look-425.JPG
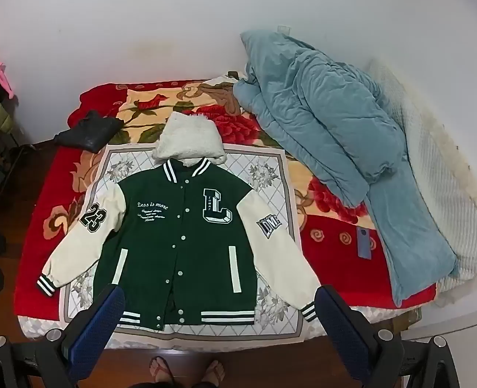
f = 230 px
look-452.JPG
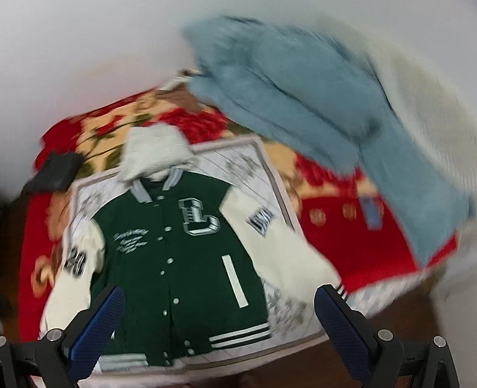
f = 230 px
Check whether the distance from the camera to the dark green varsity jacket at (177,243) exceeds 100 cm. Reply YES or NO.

NO

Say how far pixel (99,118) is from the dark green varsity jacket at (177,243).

102.1 cm

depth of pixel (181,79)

115.8 cm

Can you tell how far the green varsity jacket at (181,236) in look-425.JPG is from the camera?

80.1 cm

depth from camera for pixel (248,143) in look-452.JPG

98.7 cm

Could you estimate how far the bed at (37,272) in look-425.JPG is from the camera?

60.8 cm

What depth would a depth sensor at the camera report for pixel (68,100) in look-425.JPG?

114.0 cm

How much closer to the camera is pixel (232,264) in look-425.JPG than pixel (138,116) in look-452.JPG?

36.5 cm

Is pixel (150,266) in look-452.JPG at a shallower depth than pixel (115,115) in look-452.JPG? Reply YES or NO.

YES

